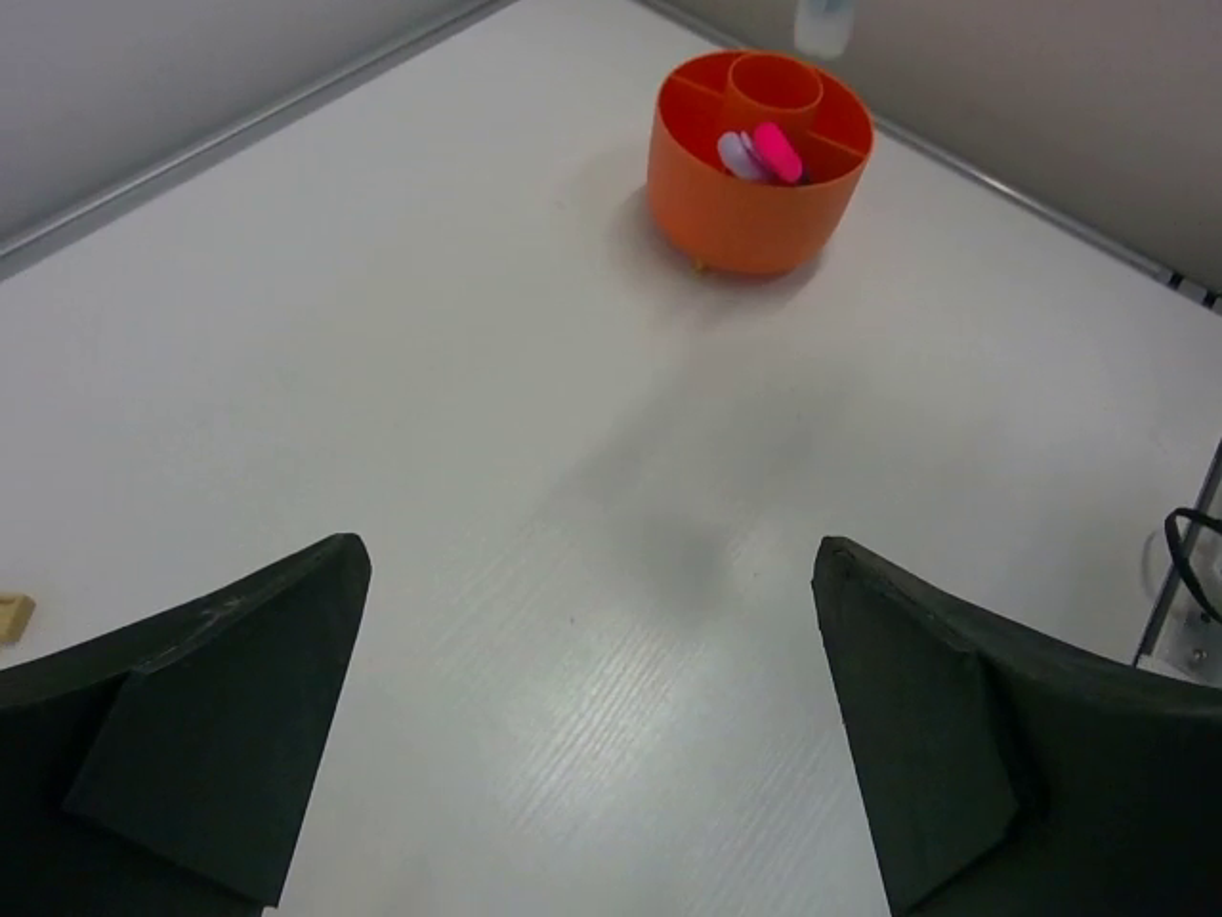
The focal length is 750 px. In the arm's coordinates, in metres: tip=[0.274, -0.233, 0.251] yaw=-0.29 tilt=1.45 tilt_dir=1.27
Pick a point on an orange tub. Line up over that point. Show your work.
Orange tub: at (745, 228)
Spot straight below the gripper: (561, 781)
Offset right in the picture ≈ 0.108 m
Offset up in the picture ≈ 0.332 m
Picture right, in the arm's axes = (cos(yaw), sin(yaw)) = (cos(-0.29), sin(-0.29)) = (0.958, -0.286)
Picture up, in the arm's axes = (-sin(yaw), cos(yaw)) = (0.286, 0.958)
Move = offset right × picture right + offset up × picture up = 0.108 × (0.958, -0.286) + 0.332 × (0.286, 0.958) = (0.198, 0.287) m
Target = tip + move = (0.274, -0.233) + (0.198, 0.287) = (0.472, 0.054) m
Distance to move = √(0.198² + 0.287²) = 0.349 m
Lined up already (within 0.02 m)? 0.349 ≥ 0.02, so no
